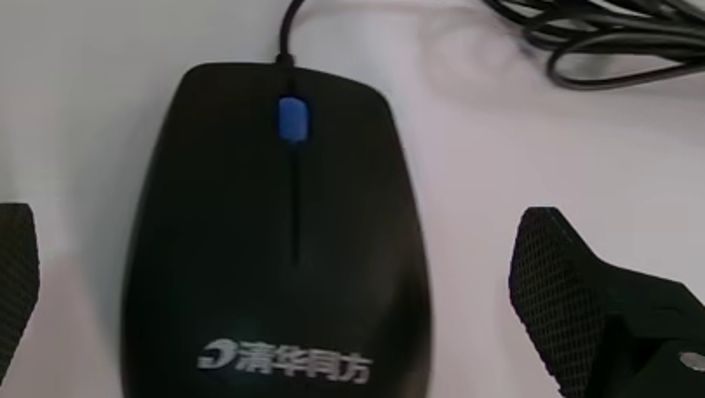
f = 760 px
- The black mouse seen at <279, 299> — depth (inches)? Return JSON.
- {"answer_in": 6.0}
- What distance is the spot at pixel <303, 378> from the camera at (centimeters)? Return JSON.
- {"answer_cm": 14.8}
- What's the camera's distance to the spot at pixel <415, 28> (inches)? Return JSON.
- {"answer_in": 9.6}
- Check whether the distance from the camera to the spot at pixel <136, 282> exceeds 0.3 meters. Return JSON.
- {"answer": false}
